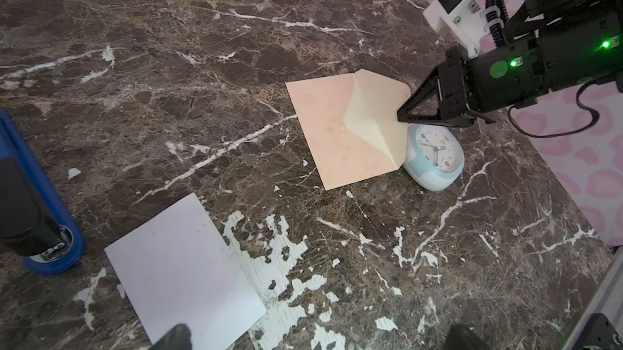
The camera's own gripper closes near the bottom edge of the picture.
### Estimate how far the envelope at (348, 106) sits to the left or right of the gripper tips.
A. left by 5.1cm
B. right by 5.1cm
B

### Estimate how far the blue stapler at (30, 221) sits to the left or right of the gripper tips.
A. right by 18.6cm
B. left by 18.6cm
B

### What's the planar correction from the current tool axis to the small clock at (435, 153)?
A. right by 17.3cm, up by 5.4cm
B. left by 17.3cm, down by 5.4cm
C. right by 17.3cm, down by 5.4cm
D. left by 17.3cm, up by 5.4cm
C

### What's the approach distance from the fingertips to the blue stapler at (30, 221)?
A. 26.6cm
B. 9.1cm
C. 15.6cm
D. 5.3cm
B

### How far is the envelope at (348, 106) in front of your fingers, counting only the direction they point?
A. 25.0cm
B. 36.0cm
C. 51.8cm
B

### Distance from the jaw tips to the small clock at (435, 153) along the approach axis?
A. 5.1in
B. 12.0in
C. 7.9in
B

